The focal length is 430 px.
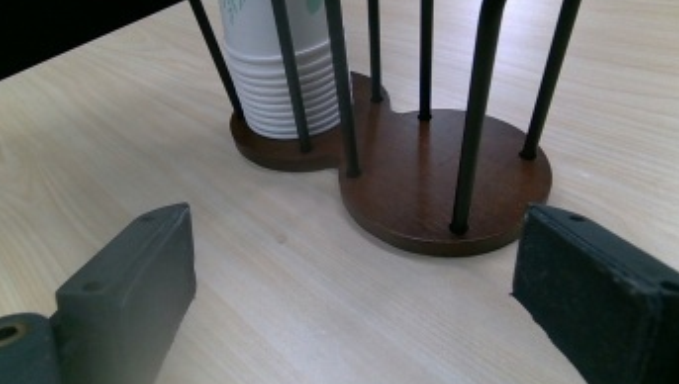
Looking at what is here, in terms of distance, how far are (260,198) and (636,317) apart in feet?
0.654

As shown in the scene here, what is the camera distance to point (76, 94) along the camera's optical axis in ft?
1.231

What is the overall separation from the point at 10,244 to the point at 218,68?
160mm

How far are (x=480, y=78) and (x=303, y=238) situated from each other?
0.116 meters

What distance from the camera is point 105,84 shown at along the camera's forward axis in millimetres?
381

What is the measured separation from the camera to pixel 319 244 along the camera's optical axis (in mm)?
213

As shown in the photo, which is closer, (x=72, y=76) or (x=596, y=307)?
(x=596, y=307)

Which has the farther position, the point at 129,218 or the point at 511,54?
the point at 511,54

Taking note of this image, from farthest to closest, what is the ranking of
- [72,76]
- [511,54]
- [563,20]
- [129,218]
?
[72,76]
[511,54]
[129,218]
[563,20]

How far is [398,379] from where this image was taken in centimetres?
16.0

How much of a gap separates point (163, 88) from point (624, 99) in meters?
0.338

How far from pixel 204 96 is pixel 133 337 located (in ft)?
0.992

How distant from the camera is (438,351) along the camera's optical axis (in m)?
0.166

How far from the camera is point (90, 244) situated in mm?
230

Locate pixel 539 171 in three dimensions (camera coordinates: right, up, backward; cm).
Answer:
(9.8, 1.0, -21.8)

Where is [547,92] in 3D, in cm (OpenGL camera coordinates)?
(9.3, 4.5, -19.8)

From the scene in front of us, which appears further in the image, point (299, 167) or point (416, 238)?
point (299, 167)

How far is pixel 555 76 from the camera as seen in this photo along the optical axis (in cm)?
19.3

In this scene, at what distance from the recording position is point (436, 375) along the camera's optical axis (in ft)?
0.524

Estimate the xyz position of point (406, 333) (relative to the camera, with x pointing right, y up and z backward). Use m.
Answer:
(0.027, -0.057, -0.173)

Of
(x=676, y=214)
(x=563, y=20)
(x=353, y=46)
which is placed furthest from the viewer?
(x=353, y=46)

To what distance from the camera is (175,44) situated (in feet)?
1.420

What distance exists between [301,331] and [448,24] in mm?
311
